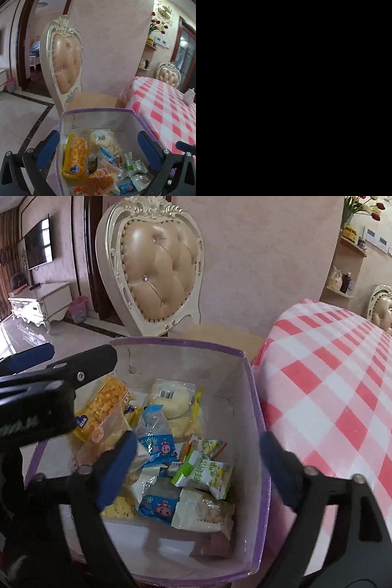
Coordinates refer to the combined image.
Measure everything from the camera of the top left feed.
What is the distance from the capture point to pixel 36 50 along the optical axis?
2174 mm

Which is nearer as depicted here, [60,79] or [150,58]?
[60,79]

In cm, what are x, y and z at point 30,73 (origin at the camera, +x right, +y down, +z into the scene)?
(-152.9, -59.5, 163.7)

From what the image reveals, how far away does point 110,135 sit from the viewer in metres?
0.28

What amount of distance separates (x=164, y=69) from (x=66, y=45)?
149.7cm

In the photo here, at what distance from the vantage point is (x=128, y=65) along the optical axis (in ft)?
3.40

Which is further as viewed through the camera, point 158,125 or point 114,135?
point 114,135

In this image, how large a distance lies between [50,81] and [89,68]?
810 millimetres

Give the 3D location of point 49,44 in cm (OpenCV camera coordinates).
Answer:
(-19.4, -22.1, 29.0)

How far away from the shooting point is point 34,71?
2201mm

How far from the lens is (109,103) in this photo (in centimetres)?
74.0

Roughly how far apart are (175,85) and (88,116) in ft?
5.56

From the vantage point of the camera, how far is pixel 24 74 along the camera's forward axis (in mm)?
1356

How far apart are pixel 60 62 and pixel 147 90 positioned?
1.598 feet

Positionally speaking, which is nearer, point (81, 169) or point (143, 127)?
point (81, 169)

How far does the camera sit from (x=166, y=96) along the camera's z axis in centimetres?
51.3

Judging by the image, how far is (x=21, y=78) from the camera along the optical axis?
129.8 centimetres
